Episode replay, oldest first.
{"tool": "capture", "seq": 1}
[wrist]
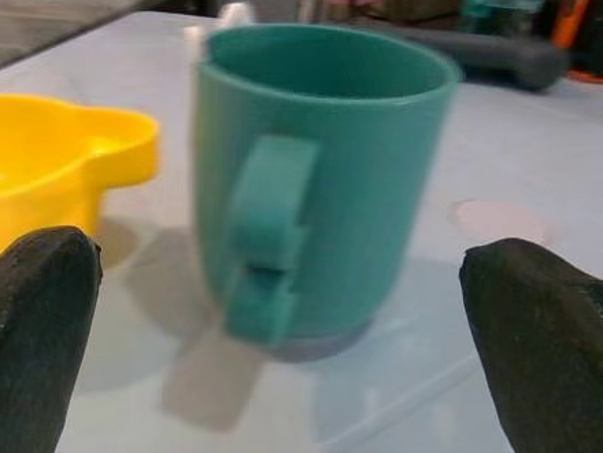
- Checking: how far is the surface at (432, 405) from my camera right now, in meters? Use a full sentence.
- Along the camera's viewing axis, the surface at (432, 405) is 0.181 m out.
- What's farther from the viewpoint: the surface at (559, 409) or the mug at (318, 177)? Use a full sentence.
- Looking at the surface at (559, 409) and the mug at (318, 177), the one further back is the mug at (318, 177).
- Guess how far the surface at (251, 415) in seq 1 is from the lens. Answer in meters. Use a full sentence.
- The surface at (251, 415) in seq 1 lies at roughly 0.169 m from the camera.
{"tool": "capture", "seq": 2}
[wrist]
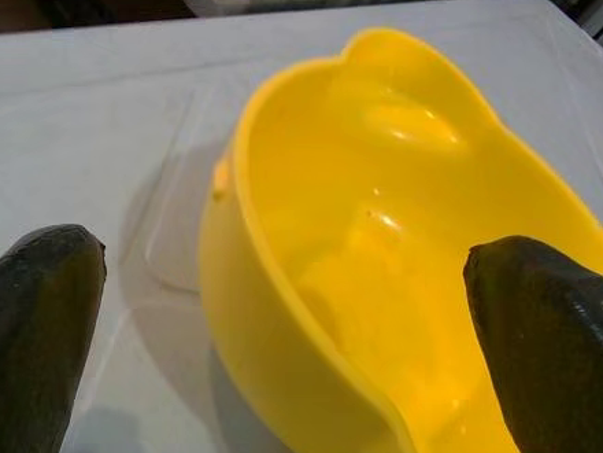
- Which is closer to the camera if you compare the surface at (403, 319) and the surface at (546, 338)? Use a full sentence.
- Between the surface at (403, 319) and the surface at (546, 338), the lens is nearest to the surface at (546, 338).
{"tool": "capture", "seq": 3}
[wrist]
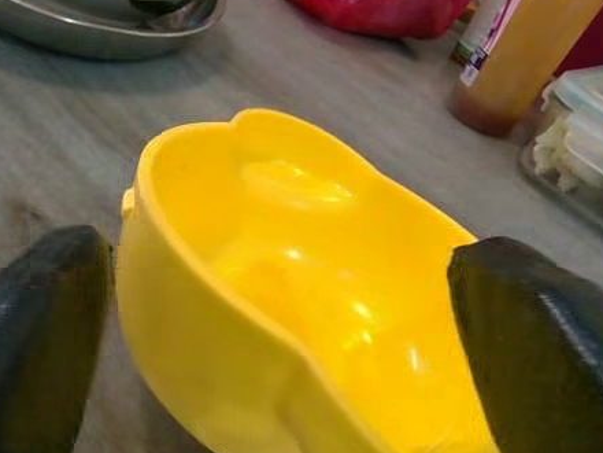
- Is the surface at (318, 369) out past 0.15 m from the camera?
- no
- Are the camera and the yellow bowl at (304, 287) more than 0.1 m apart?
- yes
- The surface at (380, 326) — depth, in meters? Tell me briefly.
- The camera depth at the surface at (380, 326) is 0.180 m.
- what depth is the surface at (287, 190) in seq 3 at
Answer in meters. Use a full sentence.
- Along the camera's viewing axis, the surface at (287, 190) in seq 3 is 0.184 m out.
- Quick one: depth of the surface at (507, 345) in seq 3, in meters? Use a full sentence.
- In camera coordinates, the surface at (507, 345) in seq 3 has a depth of 0.083 m.
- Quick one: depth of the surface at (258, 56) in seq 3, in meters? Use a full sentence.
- The surface at (258, 56) in seq 3 has a depth from the camera of 0.347 m.
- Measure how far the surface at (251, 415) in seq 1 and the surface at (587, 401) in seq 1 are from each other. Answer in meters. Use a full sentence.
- From the surface at (251, 415) in seq 1 to the surface at (587, 401) in seq 1 it is 0.117 m.
